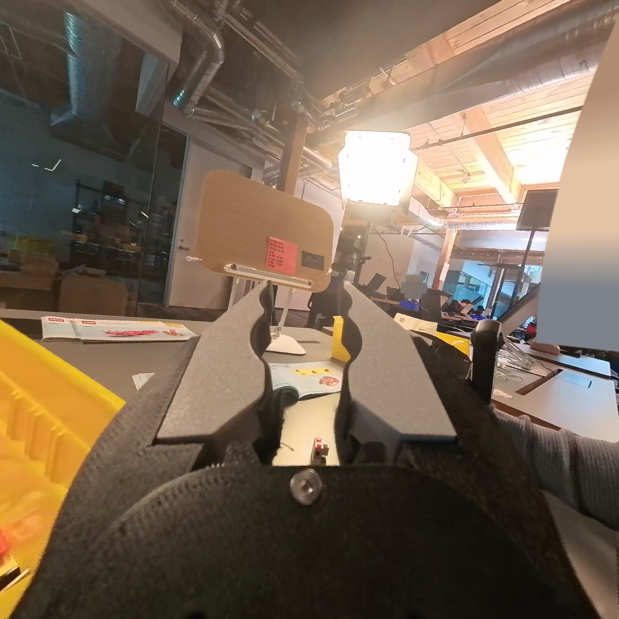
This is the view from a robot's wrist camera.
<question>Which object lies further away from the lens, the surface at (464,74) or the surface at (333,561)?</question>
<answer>the surface at (464,74)</answer>
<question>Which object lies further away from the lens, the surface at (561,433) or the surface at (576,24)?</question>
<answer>the surface at (576,24)</answer>
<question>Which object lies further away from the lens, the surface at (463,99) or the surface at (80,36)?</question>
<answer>the surface at (80,36)</answer>
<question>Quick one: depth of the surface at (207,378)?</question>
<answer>about 0.08 m</answer>
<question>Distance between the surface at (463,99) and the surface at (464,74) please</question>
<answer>about 0.19 m</answer>
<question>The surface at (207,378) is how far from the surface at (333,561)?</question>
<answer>about 0.05 m</answer>
